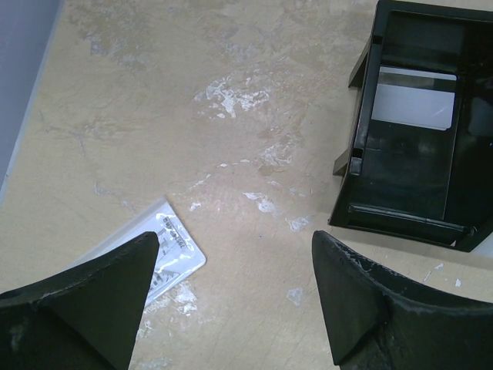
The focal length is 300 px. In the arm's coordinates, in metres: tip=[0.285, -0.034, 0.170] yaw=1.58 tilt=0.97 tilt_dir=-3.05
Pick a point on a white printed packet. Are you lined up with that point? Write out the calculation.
White printed packet: pixel (180, 257)
Where the gripper would land if lowered straight down: (258, 233)
Offset right in the image ≈ -0.078 m
Offset up in the image ≈ -0.024 m
Image right, in the arm's axes = (cos(yaw), sin(yaw)) = (cos(1.58), sin(1.58)) = (-0.009, 1.000)
Image up, in the arm's axes = (-sin(yaw), cos(yaw)) = (-1.000, -0.009)
Move = offset right × image right + offset up × image up = -0.078 × (-0.009, 1.000) + (-0.024) × (-1.000, -0.009) = (0.025, -0.078) m
New position = tip + move = (0.285, -0.034) + (0.025, -0.078) = (0.310, -0.112) m
Length of the move = √(0.025² + (-0.078)²) = 0.082 m
Lined up (within 0.02 m)? 0.082 ≥ 0.02, so no
